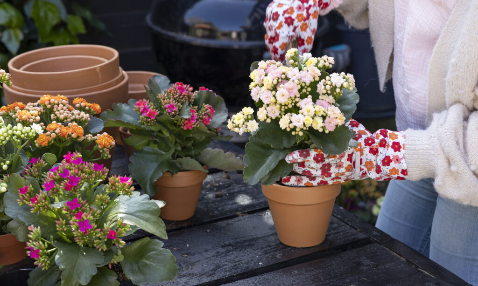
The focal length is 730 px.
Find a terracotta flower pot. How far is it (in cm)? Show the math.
Location: (76, 90)
Endpoints: (10, 86), (123, 78)
Size in pixels = √((123 − 10)² + (86 − 78)²) = 113 px
Actual size ≈ 20.8 cm
Depth = focal length × actual size / size in pixels = 730 × 20.8 / 113 = 134.4 cm
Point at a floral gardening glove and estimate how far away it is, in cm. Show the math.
Location: (353, 160)
Endpoints: (282, 179), (403, 150)
Size in pixels = √((403 − 282)² + (179 − 150)²) = 124 px
Actual size ≈ 20.3 cm
Depth = focal length × actual size / size in pixels = 730 × 20.3 / 124 = 119.5 cm
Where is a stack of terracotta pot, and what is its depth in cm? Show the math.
Location: (68, 74)
Endpoints: (10, 73), (127, 75)
Size in pixels = √((127 − 10)² + (75 − 73)²) = 117 px
Actual size ≈ 21.5 cm
Depth = focal length × actual size / size in pixels = 730 × 21.5 / 117 = 134.1 cm
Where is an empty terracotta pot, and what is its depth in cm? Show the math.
Location: (89, 97)
Endpoints: (5, 97), (126, 94)
Size in pixels = √((126 − 5)² + (97 − 94)²) = 121 px
Actual size ≈ 22.2 cm
Depth = focal length × actual size / size in pixels = 730 × 22.2 / 121 = 133.9 cm
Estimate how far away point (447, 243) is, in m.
1.284
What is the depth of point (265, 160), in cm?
114.6
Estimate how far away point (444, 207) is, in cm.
128.2
